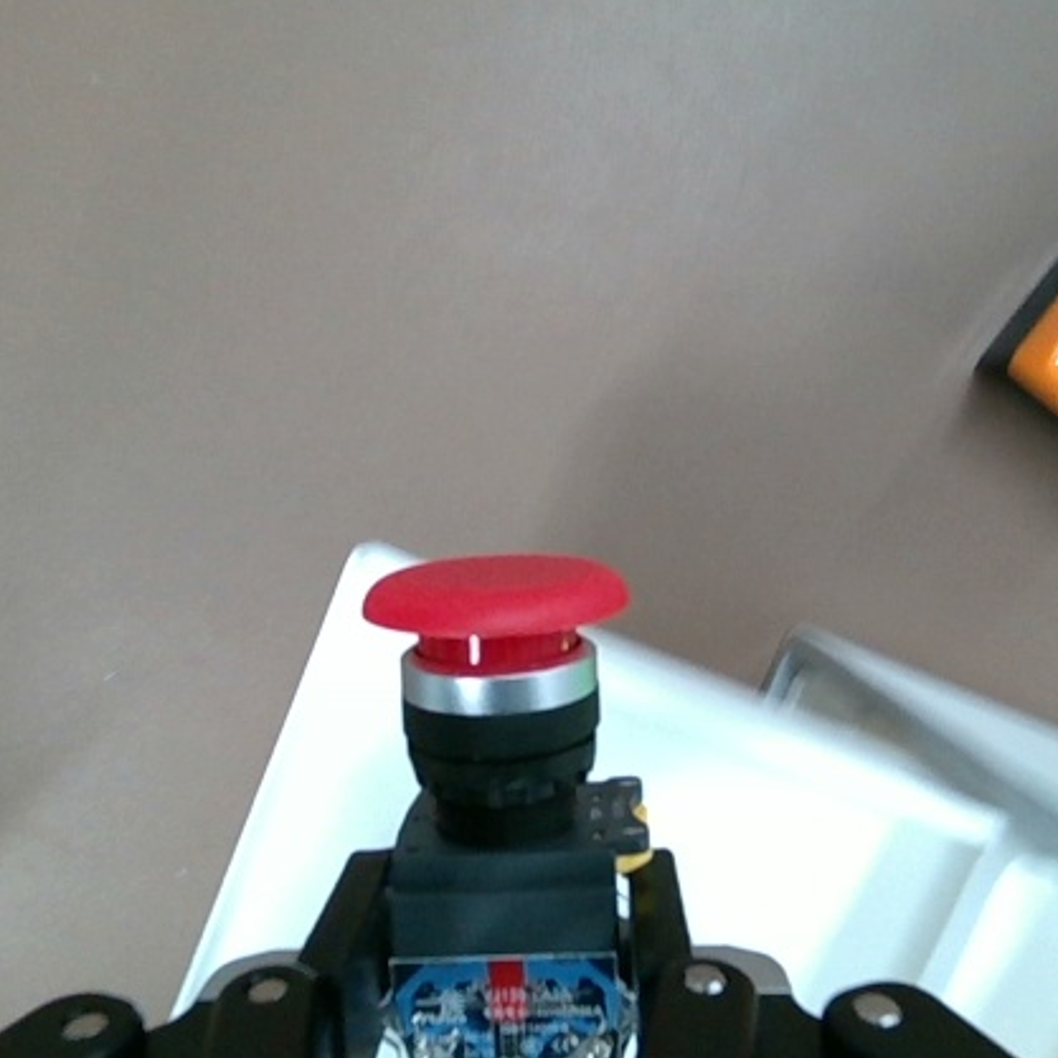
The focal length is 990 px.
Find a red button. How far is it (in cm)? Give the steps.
Position in the image: (496, 612)
Edge pixels: (369, 620), (622, 608)
Size in pixels = √((622 − 369)² + (620 − 608)²) = 253 px
Physical size ≈ 3.9 cm
Distance = focal length × physical size / size in pixels = 990 × 3.9 / 253 = 15.3 cm
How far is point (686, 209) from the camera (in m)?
0.409
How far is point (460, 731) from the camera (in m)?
0.144
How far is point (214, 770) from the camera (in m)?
0.436
